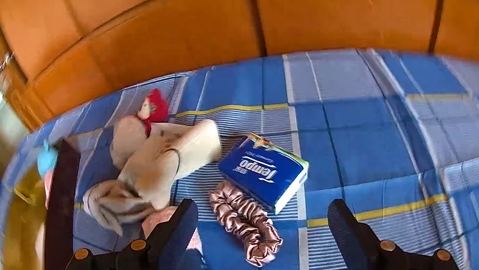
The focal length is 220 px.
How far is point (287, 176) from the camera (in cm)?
18.6
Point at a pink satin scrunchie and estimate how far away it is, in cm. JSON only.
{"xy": [240, 214], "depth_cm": 18.6}
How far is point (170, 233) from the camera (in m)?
0.079
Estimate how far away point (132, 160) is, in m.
0.218
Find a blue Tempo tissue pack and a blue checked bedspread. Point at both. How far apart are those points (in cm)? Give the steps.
Blue Tempo tissue pack: at (269, 173), depth ≈ 18.9 cm
Blue checked bedspread: at (432, 148), depth ≈ 19.9 cm
Difference across the image ≈ 20.0 cm
Depth difference = 19.9 - 18.9 = 1.0 cm
Distance = √(difference across the image² + depth difference²) = √(20.0² + 1.0²) = 20.0 cm
